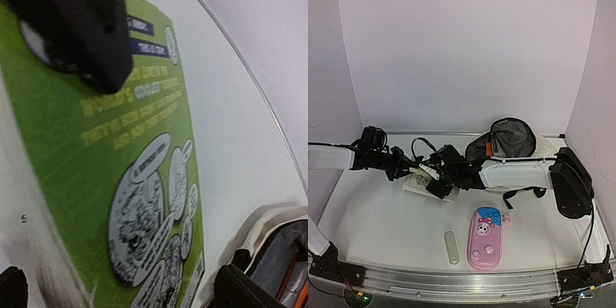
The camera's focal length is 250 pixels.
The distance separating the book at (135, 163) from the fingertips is 51 millimetres.
